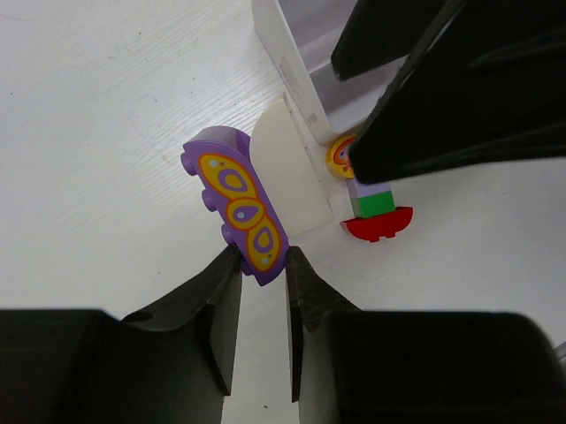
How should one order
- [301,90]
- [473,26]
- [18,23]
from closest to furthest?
1. [473,26]
2. [301,90]
3. [18,23]

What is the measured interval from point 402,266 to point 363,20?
26.5 centimetres

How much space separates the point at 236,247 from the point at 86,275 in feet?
0.895

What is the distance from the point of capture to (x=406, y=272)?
1.159 ft

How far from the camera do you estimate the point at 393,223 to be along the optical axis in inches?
12.61

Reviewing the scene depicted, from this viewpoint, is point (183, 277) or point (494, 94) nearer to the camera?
point (494, 94)

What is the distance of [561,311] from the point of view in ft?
1.178

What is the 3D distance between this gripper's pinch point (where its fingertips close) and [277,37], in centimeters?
20.3

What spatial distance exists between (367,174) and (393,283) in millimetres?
290

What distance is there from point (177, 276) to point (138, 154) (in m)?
0.127

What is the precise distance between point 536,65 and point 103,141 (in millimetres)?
353

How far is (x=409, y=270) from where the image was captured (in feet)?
1.159

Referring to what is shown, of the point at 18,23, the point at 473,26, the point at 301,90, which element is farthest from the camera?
the point at 18,23

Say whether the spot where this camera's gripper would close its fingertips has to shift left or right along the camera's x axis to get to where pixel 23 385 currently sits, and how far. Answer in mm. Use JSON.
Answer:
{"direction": "left", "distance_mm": 17}

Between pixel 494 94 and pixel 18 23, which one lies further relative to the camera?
pixel 18 23

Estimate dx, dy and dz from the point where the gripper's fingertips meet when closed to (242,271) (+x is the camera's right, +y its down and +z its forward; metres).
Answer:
(-0.009, 0.007, -0.006)

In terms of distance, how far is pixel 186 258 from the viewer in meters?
0.347

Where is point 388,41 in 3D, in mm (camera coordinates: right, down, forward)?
(48, -75, 148)

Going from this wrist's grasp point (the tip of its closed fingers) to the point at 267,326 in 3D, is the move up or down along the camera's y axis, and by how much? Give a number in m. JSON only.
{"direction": "down", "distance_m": 0.096}

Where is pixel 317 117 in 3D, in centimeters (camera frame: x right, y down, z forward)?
(3.4, -8.2, 29.1)

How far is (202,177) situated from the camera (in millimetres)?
124

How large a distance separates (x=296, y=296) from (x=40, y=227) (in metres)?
0.347

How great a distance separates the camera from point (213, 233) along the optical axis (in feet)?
1.137

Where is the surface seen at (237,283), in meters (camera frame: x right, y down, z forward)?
(-0.016, 0.027, 0.141)

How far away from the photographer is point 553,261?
0.357m

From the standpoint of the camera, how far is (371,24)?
145 mm

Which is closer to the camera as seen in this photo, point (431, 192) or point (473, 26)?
point (473, 26)
